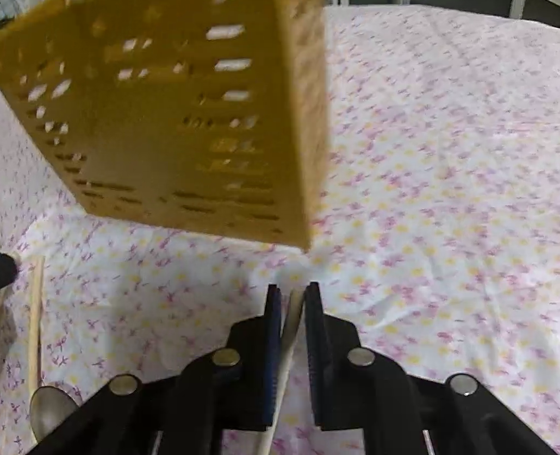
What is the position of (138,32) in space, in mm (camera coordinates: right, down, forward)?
(-45, -61, 86)

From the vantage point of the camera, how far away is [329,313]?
0.14 m

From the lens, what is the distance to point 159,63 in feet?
0.32

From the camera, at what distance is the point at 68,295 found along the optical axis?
164 millimetres

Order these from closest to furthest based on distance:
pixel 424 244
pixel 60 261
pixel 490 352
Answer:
1. pixel 490 352
2. pixel 424 244
3. pixel 60 261

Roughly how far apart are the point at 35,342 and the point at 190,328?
103mm

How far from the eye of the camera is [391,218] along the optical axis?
0.17 m

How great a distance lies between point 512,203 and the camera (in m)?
0.16

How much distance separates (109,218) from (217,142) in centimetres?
11.2

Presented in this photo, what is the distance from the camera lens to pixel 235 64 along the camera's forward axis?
93 mm

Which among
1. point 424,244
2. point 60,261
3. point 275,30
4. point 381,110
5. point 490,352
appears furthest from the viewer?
point 381,110

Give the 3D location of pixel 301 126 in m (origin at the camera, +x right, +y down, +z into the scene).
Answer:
(0.007, -0.034, 0.111)

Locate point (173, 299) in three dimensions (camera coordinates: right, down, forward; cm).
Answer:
(-5.2, 3.6, 15.6)

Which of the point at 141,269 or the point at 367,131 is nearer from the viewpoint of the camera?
the point at 141,269

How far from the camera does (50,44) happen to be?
92 mm

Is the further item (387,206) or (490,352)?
(387,206)

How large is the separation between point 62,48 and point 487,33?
0.39 m

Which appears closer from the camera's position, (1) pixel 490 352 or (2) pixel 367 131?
(1) pixel 490 352

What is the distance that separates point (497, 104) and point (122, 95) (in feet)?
0.82

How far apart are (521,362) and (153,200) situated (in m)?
0.20

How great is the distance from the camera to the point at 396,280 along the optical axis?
14.9 cm

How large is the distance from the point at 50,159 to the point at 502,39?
1.393 feet

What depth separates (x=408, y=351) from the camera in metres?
0.13
